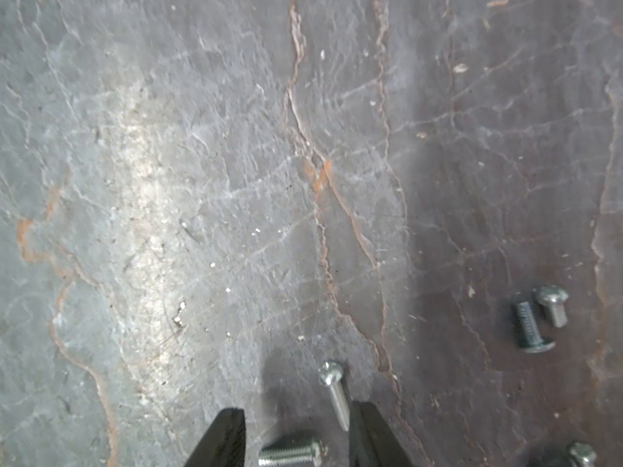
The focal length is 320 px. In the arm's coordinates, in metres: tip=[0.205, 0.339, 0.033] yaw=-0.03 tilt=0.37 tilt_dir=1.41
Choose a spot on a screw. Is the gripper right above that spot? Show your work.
Screw: pixel (331, 371)
Where the gripper would land: (297, 391)
Offset right in the picture ≈ 0.012 m
Offset up in the picture ≈ 0.006 m
Picture right, in the arm's axes = (cos(yaw), sin(yaw)) = (cos(-0.03), sin(-0.03)) = (1.000, -0.030)
Picture up, in the arm's axes = (-sin(yaw), cos(yaw)) = (0.030, 1.000)
Move = offset right × picture right + offset up × picture up = 0.012 × (1.000, -0.030) + 0.006 × (0.030, 1.000) = (0.012, 0.006) m
New position = tip + move = (0.205, 0.339) + (0.012, 0.006) = (0.217, 0.345) m
Distance to move = √(0.012² + 0.006²) = 0.013 m
Lined up (within 0.02 m)? 0.013 < 0.02, so yes
